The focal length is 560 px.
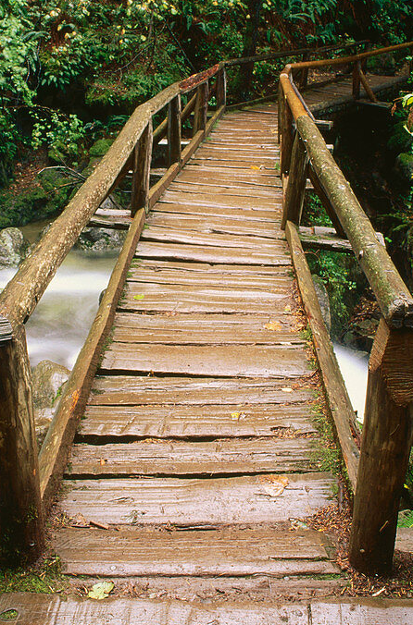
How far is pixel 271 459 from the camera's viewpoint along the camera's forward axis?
2771mm

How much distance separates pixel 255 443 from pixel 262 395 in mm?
434

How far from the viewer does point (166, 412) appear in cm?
312

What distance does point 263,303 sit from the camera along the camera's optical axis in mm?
4330

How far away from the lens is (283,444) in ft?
9.42

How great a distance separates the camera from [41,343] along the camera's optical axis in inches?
336

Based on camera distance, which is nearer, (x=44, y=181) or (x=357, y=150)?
(x=44, y=181)

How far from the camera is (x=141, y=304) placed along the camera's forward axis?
4.20 m

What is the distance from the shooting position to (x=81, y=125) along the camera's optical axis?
1115 cm

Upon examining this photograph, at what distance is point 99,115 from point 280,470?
1025cm

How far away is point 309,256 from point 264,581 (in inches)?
351

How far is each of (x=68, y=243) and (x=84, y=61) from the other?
9.46 m

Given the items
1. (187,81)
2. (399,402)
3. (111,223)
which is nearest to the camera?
(399,402)

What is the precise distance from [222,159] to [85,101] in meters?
4.45

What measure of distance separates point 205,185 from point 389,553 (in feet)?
18.2

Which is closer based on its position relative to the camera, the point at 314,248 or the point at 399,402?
the point at 399,402

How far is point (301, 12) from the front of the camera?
13.7 metres

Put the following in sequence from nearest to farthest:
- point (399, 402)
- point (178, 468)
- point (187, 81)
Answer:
point (399, 402) → point (178, 468) → point (187, 81)

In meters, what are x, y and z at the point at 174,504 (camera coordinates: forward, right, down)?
(2.52, -0.14, 0.81)

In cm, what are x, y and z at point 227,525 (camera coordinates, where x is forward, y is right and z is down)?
(241, 8, 86)

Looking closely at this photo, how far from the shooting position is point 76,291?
9.68 metres

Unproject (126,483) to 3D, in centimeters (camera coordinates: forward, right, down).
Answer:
(265, -36, 76)

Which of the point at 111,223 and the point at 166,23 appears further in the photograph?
the point at 166,23
